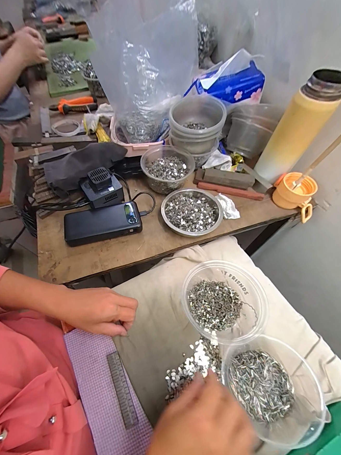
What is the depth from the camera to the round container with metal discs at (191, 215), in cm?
39.9
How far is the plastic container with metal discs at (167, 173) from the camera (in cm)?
43.0
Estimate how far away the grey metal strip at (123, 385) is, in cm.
28.6
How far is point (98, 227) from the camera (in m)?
0.378
